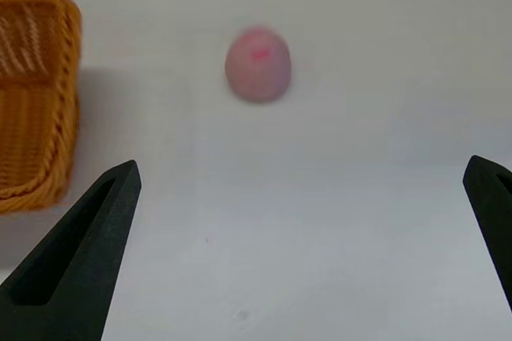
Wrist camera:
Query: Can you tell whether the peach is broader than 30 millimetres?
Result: Yes.
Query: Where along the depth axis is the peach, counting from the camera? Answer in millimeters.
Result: 360 millimetres.
